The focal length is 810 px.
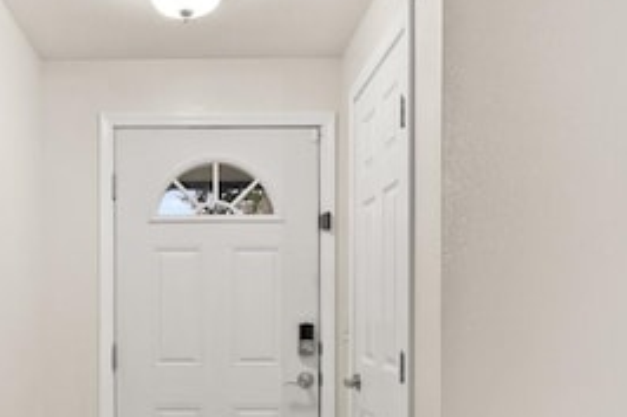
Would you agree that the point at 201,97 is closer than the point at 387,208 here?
No

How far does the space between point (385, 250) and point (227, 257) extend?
1.03 metres

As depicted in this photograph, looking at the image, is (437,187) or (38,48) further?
(38,48)

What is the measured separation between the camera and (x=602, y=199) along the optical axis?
84.3 inches

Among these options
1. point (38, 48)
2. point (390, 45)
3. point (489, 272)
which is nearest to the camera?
point (489, 272)

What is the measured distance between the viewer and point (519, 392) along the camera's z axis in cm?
205

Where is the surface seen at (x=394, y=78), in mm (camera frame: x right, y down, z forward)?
(239, -390, 2653)

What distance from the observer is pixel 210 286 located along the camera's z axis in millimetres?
3550

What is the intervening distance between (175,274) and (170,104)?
2.43 feet

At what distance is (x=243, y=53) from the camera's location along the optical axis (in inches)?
141

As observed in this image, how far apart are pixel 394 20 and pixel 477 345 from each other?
110 cm

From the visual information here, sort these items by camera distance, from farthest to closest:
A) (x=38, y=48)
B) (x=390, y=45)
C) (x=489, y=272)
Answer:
(x=38, y=48) > (x=390, y=45) > (x=489, y=272)

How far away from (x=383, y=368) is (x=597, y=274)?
85 cm

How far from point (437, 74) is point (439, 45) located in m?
0.07

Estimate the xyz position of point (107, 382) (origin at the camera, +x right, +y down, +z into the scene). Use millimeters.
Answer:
(-896, 754, 3388)

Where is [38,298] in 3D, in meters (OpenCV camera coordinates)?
(-1.18, 0.38, 3.35)

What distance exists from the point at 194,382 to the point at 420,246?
5.21 feet

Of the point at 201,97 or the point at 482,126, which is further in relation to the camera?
the point at 201,97

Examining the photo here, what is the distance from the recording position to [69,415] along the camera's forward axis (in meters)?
3.36

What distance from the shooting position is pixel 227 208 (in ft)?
11.9

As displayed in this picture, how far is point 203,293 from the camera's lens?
3.54 m

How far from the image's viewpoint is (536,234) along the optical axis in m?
2.11

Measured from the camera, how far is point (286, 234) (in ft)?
11.8
